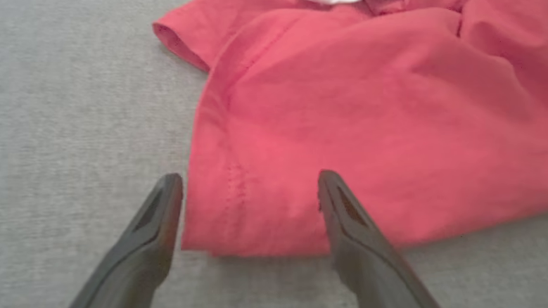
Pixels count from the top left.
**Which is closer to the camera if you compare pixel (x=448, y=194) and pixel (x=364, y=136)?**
pixel (x=448, y=194)

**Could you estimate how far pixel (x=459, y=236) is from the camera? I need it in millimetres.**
approx. 140 millimeters

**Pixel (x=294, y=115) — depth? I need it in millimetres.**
approx. 149 millimeters

